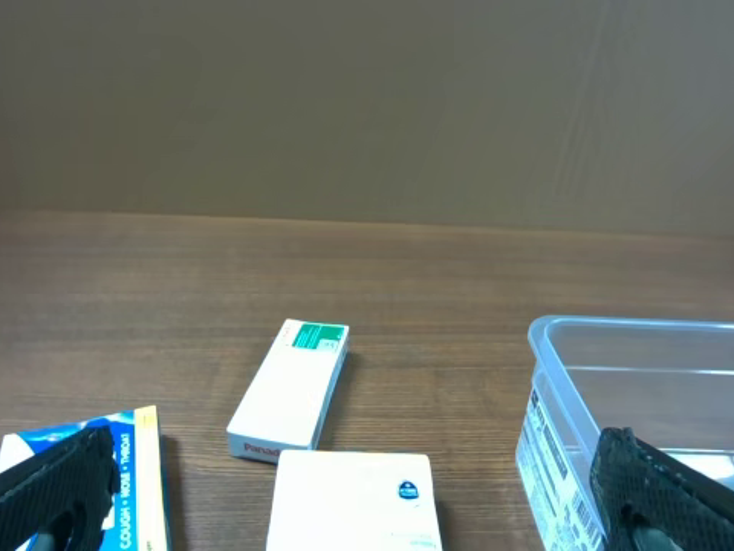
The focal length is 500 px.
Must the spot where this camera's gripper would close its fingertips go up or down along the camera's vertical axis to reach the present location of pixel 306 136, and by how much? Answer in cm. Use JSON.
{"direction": "up", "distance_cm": 19.3}

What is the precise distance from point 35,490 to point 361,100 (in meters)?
0.532

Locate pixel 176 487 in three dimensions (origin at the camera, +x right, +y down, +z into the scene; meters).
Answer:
(-0.108, 0.120, 0.278)

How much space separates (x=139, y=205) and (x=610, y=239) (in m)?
0.589

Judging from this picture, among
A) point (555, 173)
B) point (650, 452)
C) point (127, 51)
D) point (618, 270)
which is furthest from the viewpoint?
point (555, 173)

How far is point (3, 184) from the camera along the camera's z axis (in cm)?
58.2

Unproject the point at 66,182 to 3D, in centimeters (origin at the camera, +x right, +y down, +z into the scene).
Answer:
(-36.0, -11.1, 58.4)

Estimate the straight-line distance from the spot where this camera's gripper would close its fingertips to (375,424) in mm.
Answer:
245

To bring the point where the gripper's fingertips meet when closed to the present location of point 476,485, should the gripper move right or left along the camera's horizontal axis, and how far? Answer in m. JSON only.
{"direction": "right", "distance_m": 0.068}

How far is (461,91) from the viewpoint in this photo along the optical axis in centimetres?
54.9

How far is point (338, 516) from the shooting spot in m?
0.230

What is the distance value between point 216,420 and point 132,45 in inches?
16.26

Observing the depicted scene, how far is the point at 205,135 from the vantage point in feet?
1.845

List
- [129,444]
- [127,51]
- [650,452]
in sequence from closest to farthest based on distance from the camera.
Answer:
[650,452] < [129,444] < [127,51]

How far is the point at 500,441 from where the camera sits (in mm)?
327

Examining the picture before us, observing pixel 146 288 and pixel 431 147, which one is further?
pixel 431 147

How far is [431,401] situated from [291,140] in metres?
0.352

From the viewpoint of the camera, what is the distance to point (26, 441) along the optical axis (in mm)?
263

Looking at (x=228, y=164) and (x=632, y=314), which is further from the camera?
(x=228, y=164)

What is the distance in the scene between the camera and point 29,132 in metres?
0.553

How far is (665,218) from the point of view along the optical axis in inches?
25.14

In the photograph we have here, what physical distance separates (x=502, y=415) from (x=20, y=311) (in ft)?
1.322

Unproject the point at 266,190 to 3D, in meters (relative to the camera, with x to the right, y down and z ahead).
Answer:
(-0.121, -0.103, 0.599)

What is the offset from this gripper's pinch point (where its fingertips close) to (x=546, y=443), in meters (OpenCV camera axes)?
(0.096, 0.053, 0.163)

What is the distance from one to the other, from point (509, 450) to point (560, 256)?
31.9 centimetres

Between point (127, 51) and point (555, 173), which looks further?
point (555, 173)

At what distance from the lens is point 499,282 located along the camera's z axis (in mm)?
516
